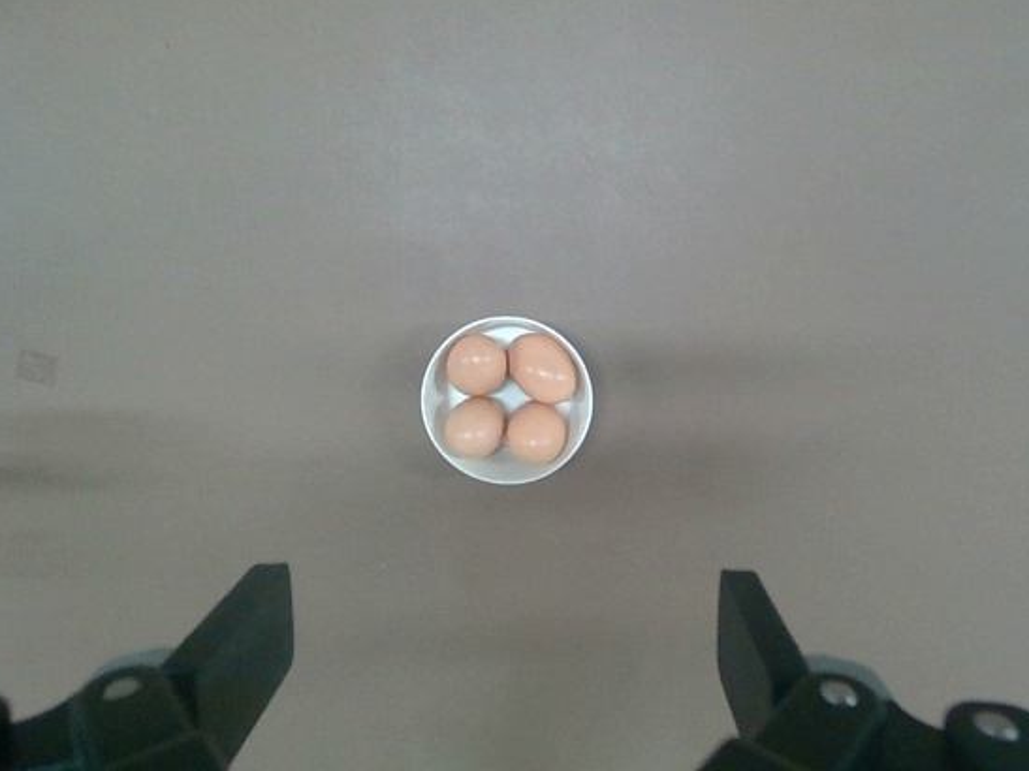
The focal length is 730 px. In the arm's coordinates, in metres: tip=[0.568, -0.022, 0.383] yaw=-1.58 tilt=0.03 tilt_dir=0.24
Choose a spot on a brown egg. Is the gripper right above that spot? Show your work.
Brown egg: pixel (540, 365)
Going straight down, the gripper lands at: (543, 365)
Gap right in the picture ≈ -0.002 m
Gap up in the picture ≈ 0.000 m
Picture right, in the arm's axes = (cos(yaw), sin(yaw)) = (cos(-1.58), sin(-1.58)) = (-0.009, -1.000)
Picture up, in the arm's axes = (-sin(yaw), cos(yaw)) = (1.000, -0.009)
Move = gap right × picture right + gap up × picture up = -0.002 × (-0.009, -1.000) + 0.000 × (1.000, -0.009) = (0.000, 0.002) m
New position = tip + move = (0.568, -0.022) + (0.000, 0.002) = (0.568, -0.020) m
Distance to move = √(0.000² + 0.002²) = 0.002 m
Lined up (within 0.02 m)? 0.002 < 0.02, so yes
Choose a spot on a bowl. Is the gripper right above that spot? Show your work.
Bowl: pixel (499, 469)
Going straight down, the gripper lands at: (543, 365)
Gap right in the picture ≈ -0.032 m
Gap up in the picture ≈ -0.074 m
Picture right, in the arm's axes = (cos(yaw), sin(yaw)) = (cos(-1.58), sin(-1.58)) = (-0.009, -1.000)
Picture up, in the arm's axes = (-sin(yaw), cos(yaw)) = (1.000, -0.009)
Move = gap right × picture right + gap up × picture up = -0.032 × (-0.009, -1.000) + (-0.074) × (1.000, -0.009) = (-0.074, 0.033) m
New position = tip + move = (0.568, -0.022) + (-0.074, 0.033) = (0.494, 0.011) m
Distance to move = √((-0.074)² + 0.033²) = 0.081 m
Lined up (within 0.02 m)? 0.081 ≥ 0.02, so no
